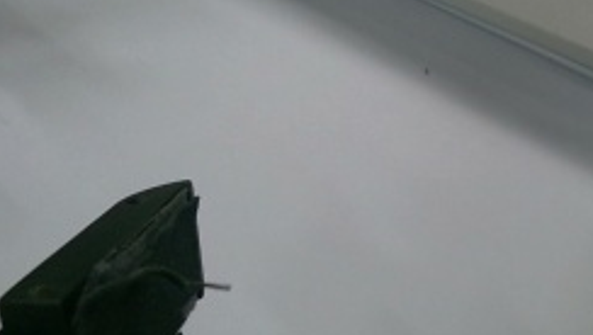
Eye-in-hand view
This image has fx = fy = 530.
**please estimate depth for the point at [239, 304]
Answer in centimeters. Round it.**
19 centimeters

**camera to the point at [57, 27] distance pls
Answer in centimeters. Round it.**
33 centimeters

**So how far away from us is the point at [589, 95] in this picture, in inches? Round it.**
8 inches

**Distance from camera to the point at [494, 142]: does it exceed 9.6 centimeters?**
yes

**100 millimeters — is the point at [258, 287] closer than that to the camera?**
no

